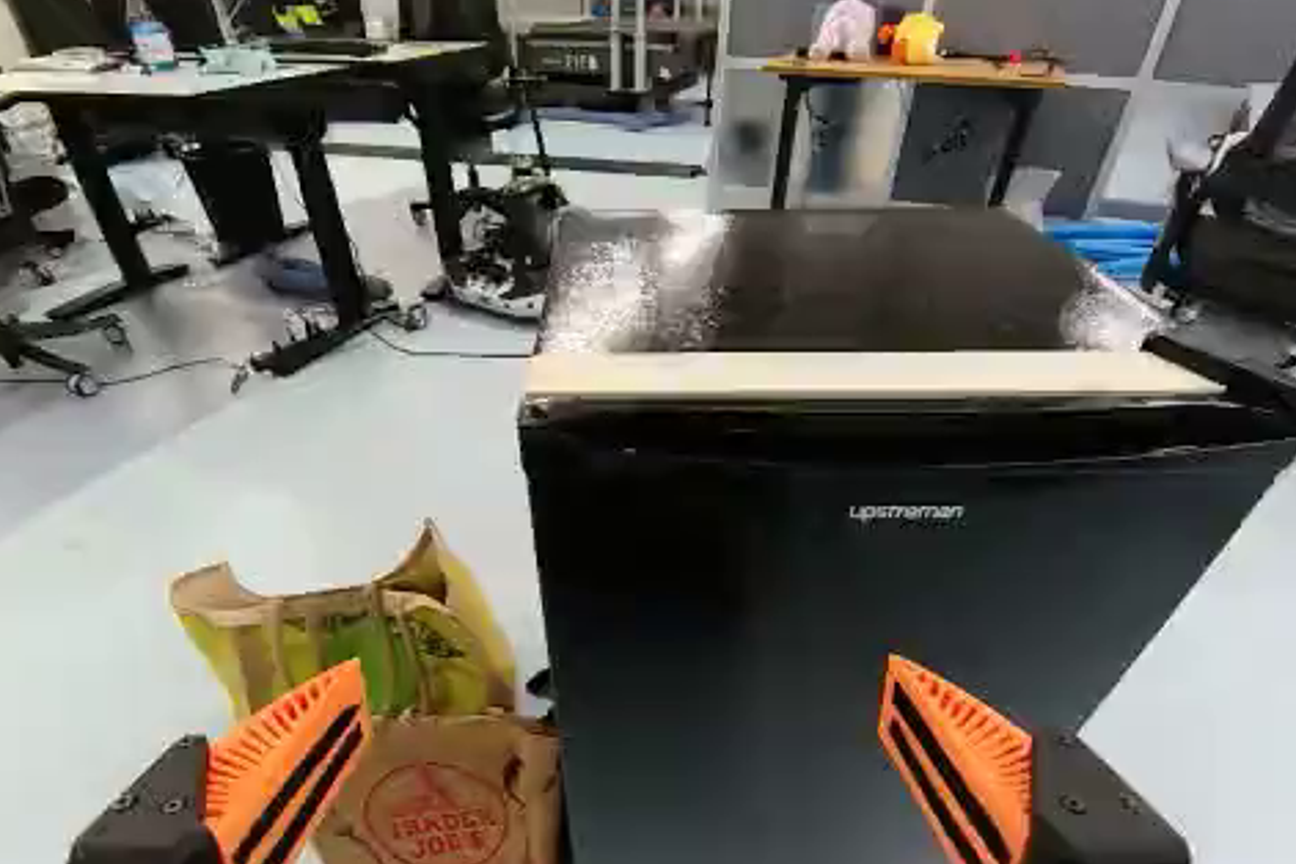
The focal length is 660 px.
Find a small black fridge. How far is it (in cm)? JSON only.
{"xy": [826, 444], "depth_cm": 37.5}
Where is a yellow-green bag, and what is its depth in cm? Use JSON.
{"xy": [422, 631], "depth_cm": 99.6}
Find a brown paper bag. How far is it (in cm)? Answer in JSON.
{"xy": [441, 829], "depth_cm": 80.9}
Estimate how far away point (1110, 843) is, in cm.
11.3
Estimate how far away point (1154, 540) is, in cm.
41.5
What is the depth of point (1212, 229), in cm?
157.0
